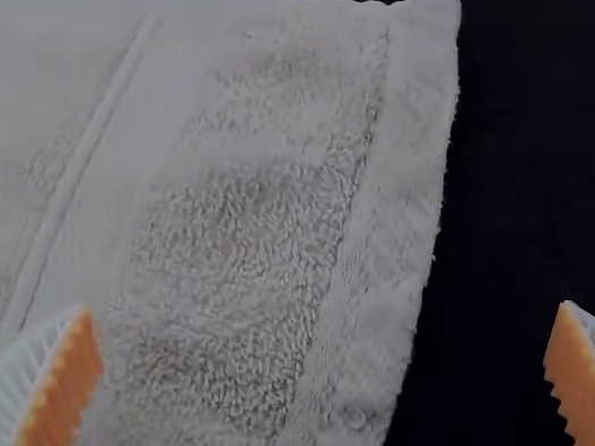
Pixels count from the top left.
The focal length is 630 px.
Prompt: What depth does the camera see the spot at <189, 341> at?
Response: Looks like 12.9 cm.

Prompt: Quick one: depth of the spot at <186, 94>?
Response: I'd estimate 15.8 cm.

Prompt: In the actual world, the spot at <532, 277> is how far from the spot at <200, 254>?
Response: About 7.3 cm apart.

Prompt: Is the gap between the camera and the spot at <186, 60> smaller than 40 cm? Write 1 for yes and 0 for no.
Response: 1

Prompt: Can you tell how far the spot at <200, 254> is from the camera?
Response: About 13.8 cm.

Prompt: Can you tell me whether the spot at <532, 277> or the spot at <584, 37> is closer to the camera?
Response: That would be the spot at <532, 277>.

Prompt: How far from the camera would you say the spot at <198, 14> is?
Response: That's 17.2 cm.

